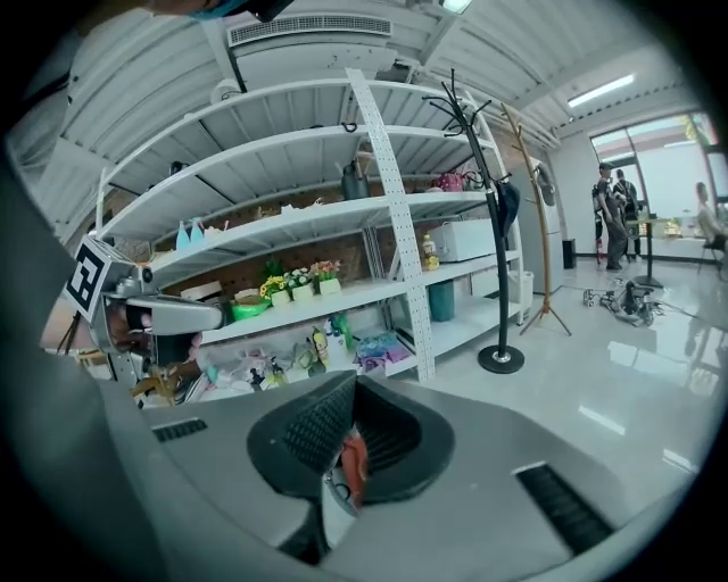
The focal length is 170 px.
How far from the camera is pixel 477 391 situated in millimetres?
725

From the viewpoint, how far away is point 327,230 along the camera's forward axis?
113.2cm

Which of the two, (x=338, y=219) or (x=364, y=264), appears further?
(x=364, y=264)

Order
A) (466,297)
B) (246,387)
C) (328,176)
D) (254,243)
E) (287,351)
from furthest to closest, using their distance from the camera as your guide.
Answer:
(466,297) → (287,351) → (328,176) → (254,243) → (246,387)

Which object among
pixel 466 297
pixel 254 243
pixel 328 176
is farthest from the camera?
pixel 466 297

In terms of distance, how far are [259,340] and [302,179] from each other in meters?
1.33

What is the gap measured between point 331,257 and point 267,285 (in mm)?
593

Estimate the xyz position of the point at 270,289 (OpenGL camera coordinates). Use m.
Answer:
(-0.539, 0.010, -0.940)

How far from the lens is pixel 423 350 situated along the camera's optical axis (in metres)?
0.90

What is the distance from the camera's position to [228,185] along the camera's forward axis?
2.721 ft

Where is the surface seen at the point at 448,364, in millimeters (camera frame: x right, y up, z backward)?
(567, -481, -1007)

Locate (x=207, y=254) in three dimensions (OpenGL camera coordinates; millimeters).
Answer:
(-856, 205, -754)

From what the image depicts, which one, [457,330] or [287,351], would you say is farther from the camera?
[287,351]

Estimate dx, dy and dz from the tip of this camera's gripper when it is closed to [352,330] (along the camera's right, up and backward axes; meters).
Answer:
(-0.079, -0.286, -1.349)

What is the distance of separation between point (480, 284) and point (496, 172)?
5.176 feet

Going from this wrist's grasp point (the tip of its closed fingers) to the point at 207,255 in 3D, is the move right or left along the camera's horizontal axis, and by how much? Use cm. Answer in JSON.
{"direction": "left", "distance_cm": 87.3}

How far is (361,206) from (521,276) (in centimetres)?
129.9

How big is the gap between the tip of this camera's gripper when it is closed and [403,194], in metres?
0.88

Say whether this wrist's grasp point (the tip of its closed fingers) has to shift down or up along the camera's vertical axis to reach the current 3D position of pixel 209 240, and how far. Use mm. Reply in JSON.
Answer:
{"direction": "up", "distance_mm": 281}

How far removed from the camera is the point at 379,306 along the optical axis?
57.29 inches

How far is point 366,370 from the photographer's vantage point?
887 mm

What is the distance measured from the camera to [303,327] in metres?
1.39

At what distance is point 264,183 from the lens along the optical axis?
982mm

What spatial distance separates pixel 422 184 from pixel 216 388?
2353 mm

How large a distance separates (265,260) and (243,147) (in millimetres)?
854

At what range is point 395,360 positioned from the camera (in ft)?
2.94

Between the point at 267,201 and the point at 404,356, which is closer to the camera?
the point at 404,356
